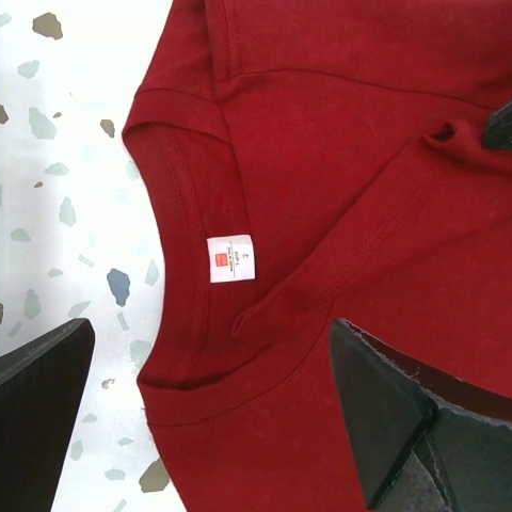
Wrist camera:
Laterally, the large deep red soft-cloth t-shirt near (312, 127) lies away from the gripper tips by 5 centimetres right.
The approach-axis offset between the TCP and the large deep red soft-cloth t-shirt is 13 centimetres.
The distance from the camera to the small white rectangular label is 23 centimetres.
